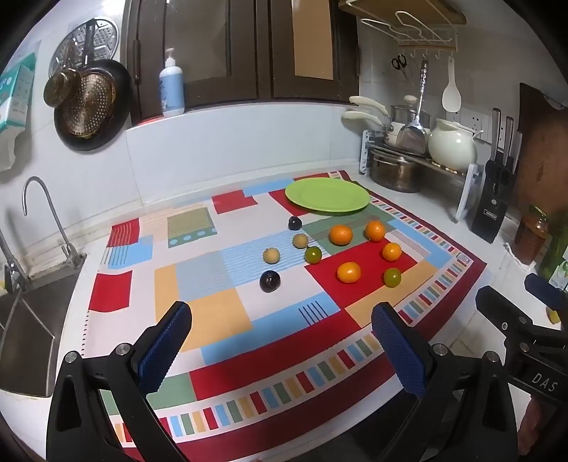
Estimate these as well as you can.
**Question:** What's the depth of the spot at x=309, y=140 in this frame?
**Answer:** 62 cm.

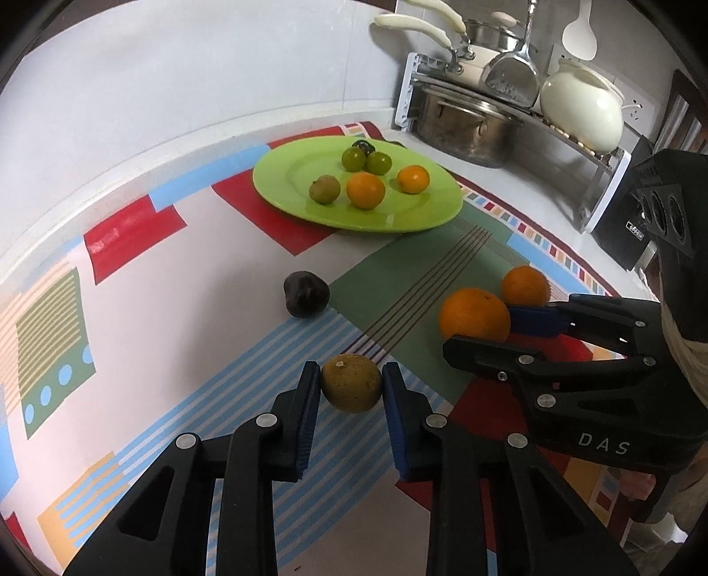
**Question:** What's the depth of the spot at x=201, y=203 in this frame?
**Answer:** 23 cm.

